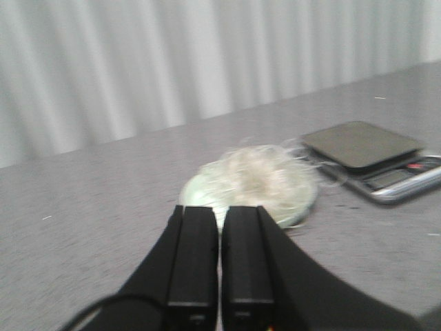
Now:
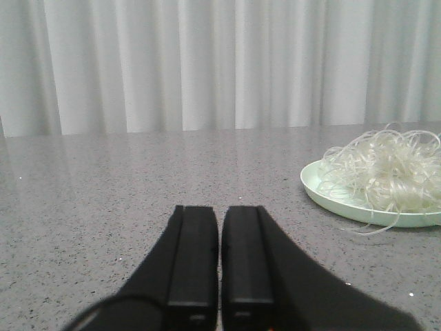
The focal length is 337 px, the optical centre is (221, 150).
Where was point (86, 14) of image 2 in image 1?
out of view
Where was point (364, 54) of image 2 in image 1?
[222, 52]
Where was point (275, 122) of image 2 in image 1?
[155, 127]
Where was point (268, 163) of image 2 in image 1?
[153, 184]
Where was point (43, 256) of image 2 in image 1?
out of view
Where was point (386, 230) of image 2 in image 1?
hidden
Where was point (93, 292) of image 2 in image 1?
out of view
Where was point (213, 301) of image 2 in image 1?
on the gripper
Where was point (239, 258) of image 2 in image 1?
on the gripper
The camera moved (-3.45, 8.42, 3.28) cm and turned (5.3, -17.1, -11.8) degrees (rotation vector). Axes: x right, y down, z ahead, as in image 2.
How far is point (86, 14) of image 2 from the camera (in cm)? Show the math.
Match in image 1: out of view, so can't triangulate
Depth by eye ≈ 73.5 cm
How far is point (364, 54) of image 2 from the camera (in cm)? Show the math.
Match in image 1: (222, 52)
Lens distortion: small
With the camera's turn undone = (222, 52) rotated by (-5.3, 17.1, 11.8) degrees = (342, 94)
Parallax in y = 94 - 54 = 40 px
Pixels from centre = 94 - 150 = -56 px
Depth = (focal length * move down - pixels from centre * move ahead) / parallax = (337 * 8.42 - (-56) * 3.28) / 40 = (2837.54 - (-183.68)) / 40 = 3021.22 / 40 = 75.5 cm
